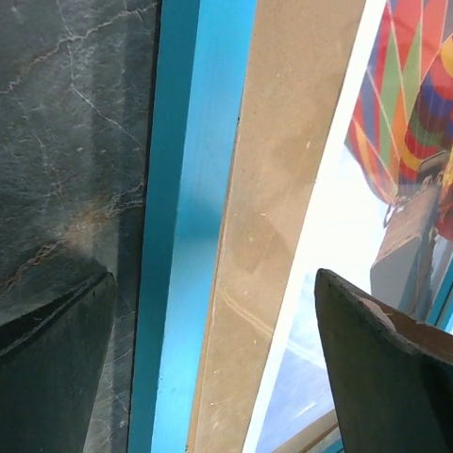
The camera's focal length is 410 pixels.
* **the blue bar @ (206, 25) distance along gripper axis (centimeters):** 3.7
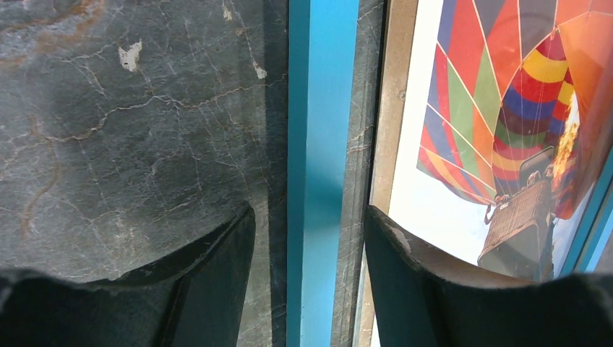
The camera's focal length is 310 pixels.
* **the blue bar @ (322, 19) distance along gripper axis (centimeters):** 3.7
